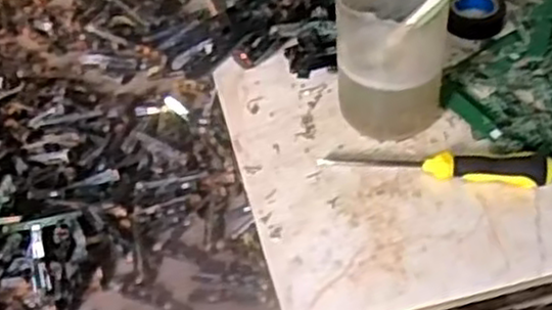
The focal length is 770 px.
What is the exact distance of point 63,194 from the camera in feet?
3.433

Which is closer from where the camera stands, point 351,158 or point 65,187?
point 351,158

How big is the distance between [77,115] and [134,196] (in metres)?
0.196

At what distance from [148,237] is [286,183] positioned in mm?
538

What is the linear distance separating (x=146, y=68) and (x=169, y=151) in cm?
21.3

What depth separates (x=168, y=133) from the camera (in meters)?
1.113

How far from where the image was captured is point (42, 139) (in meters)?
1.133

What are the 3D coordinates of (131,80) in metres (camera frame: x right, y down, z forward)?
(-0.231, -0.119, 1.232)

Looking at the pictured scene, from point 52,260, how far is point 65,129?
24.6 centimetres

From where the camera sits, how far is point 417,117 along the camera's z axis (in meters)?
0.531

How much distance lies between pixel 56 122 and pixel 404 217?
2.543 feet

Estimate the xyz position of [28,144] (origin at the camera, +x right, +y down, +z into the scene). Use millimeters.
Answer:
(-360, -15, 1126)

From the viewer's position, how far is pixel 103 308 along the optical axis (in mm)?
972

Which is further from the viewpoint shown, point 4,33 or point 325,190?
point 4,33

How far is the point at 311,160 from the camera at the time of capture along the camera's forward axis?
21.26 inches

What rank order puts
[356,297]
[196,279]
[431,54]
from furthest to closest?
[196,279] > [431,54] > [356,297]

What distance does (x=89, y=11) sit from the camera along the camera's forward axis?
134.8 cm

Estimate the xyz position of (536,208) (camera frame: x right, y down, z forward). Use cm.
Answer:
(17.2, 3.5, 50.3)

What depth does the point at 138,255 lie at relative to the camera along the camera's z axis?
101.2 centimetres

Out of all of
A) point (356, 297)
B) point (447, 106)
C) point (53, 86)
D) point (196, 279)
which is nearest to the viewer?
point (356, 297)

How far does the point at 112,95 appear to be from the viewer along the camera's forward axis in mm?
1202

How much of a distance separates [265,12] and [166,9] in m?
0.694
